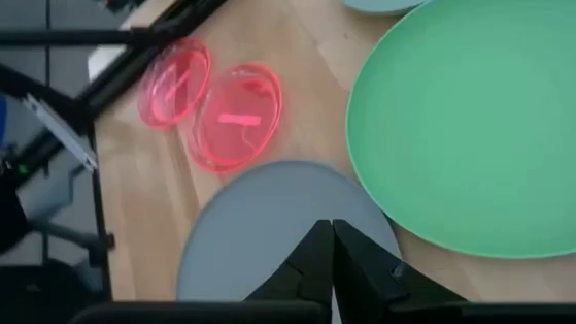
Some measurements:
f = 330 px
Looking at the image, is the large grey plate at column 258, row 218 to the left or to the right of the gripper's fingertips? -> left
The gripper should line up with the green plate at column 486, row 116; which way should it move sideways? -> right
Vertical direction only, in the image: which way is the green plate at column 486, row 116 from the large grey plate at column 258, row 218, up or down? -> up
